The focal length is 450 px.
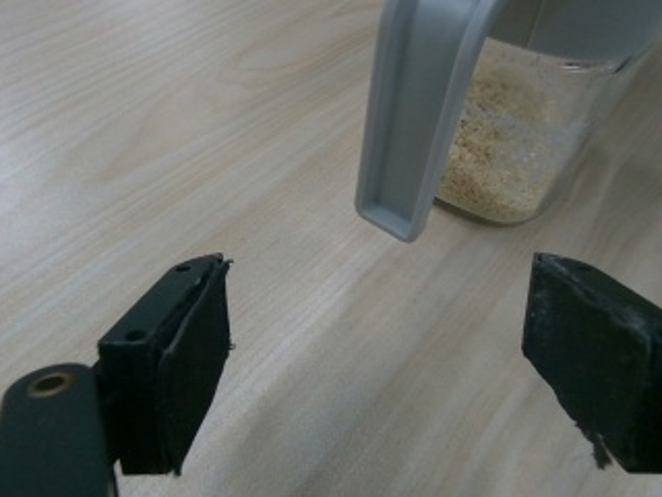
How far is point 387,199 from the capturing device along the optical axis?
0.131 m

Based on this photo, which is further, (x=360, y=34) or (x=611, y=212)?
(x=360, y=34)

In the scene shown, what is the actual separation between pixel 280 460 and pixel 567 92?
0.124m

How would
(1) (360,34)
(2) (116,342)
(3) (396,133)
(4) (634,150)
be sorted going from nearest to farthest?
1. (2) (116,342)
2. (3) (396,133)
3. (4) (634,150)
4. (1) (360,34)

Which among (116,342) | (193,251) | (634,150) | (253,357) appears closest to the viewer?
(116,342)

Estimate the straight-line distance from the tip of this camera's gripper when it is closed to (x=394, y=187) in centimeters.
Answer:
2.9

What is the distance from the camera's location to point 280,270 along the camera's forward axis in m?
0.154

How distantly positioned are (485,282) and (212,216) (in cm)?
10.1

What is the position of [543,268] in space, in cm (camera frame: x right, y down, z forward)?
(4.2, 0.4, 8.9)

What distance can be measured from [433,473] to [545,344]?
0.052 m

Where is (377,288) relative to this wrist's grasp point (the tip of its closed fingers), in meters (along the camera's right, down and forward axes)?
(0.003, 0.006, 0.037)

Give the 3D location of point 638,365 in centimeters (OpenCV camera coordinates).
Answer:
(4.5, 1.7, 6.4)

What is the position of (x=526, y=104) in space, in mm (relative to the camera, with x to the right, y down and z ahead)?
(55, -40, 124)

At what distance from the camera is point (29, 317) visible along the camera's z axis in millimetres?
142

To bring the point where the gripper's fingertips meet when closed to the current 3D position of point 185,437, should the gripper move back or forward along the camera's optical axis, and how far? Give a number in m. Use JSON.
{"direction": "back", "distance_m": 0.040}

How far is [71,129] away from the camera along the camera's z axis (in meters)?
0.195

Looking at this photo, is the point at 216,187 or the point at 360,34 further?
the point at 360,34

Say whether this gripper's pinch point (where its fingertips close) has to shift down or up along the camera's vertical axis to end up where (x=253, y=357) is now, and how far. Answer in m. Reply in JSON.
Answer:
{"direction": "down", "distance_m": 0.025}

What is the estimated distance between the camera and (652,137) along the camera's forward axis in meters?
0.199

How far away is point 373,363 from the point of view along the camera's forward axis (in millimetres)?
135

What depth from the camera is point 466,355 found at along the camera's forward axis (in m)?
0.137

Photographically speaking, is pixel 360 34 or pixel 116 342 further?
pixel 360 34

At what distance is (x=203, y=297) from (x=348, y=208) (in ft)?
0.320

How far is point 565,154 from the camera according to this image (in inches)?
5.46

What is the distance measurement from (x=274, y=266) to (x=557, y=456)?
10.2 cm

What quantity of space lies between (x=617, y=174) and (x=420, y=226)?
0.368ft

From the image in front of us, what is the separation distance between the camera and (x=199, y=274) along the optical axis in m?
0.084
